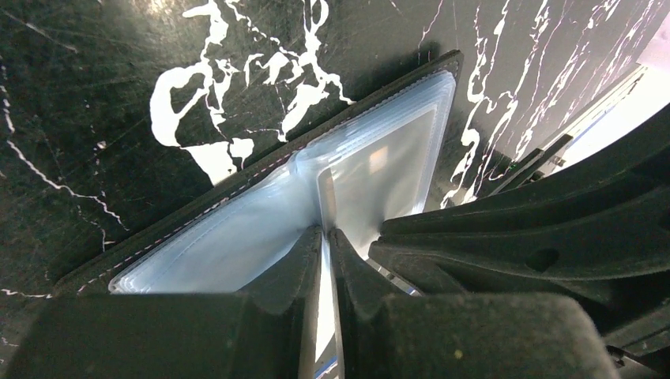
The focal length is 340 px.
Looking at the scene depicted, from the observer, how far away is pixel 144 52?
0.069 m

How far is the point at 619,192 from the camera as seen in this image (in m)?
0.102

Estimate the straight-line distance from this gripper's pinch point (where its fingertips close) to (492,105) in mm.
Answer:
137

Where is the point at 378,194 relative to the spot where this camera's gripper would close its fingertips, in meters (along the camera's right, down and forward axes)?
(0.024, -0.017, 0.001)

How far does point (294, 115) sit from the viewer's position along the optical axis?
0.351ft

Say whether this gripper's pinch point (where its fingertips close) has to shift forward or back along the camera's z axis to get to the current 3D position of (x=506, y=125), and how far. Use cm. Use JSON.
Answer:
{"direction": "forward", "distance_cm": 9.5}

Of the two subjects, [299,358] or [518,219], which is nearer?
[299,358]

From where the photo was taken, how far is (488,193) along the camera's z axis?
33.3 cm

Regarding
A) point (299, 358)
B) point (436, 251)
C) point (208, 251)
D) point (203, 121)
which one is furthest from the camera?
point (436, 251)

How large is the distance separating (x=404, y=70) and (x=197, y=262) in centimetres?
10.1

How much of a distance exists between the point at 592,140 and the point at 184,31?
0.659 meters

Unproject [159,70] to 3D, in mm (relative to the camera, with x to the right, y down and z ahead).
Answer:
(-37, -27, 74)

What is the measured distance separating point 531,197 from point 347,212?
0.226 ft

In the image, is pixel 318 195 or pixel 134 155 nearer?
pixel 134 155

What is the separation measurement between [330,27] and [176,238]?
7.5 centimetres

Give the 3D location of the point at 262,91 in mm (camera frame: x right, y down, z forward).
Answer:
(-18, -28, 94)

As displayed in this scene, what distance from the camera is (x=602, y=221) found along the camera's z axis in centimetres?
9.3

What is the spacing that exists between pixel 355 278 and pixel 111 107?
69mm

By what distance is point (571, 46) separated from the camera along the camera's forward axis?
240mm

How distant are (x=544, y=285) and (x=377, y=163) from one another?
0.070 m

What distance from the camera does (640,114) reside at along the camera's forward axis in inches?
20.30

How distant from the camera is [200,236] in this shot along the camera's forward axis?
0.103 meters

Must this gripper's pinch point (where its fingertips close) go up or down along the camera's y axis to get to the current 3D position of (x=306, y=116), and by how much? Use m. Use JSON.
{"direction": "up", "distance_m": 0.042}

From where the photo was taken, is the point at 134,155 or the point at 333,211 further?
the point at 333,211

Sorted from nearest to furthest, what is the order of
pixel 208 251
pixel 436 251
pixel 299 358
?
1. pixel 299 358
2. pixel 208 251
3. pixel 436 251

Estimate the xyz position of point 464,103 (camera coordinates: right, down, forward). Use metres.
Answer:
(0.072, -0.047, 0.181)

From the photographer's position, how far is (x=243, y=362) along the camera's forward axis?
0.122ft
